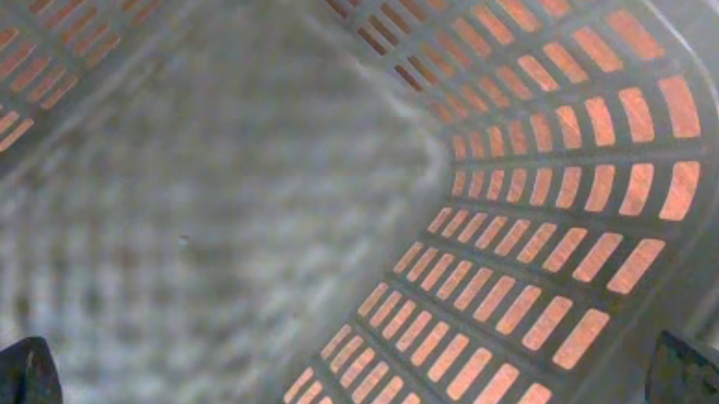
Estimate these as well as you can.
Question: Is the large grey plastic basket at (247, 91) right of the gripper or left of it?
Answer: Left

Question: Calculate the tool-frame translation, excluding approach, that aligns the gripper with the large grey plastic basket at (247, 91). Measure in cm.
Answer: Left 7.6cm, down 6.9cm

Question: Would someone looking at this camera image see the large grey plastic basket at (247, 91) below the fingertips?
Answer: No

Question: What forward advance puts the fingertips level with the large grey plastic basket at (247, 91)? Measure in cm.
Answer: 31.6cm

